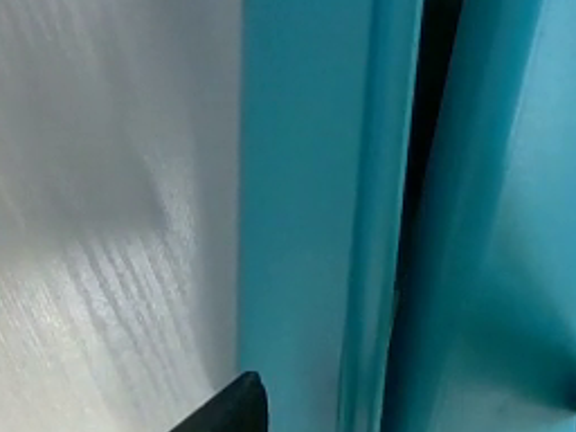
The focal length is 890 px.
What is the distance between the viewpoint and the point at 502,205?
0.388 feet

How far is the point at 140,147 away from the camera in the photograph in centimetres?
16.9

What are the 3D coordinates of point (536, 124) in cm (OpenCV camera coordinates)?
(3.3, -1.2, 11.4)

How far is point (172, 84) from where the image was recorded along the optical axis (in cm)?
16.6

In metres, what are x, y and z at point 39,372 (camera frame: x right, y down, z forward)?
(-0.047, 0.031, 0.179)

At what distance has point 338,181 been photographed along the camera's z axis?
0.123 metres

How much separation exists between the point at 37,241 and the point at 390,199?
7.8cm

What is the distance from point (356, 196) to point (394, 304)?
20 millimetres

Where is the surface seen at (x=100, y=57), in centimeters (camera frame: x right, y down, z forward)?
(-3.1, -2.7, 16.0)

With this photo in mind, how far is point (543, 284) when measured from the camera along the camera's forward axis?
5.00 inches

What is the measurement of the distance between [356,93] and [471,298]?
34 mm

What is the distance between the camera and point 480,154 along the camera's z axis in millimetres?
115

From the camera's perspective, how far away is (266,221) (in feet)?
0.521

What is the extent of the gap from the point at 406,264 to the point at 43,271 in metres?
0.075

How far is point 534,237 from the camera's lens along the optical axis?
12.2 centimetres

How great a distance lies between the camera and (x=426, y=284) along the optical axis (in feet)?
0.410

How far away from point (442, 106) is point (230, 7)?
0.059 meters
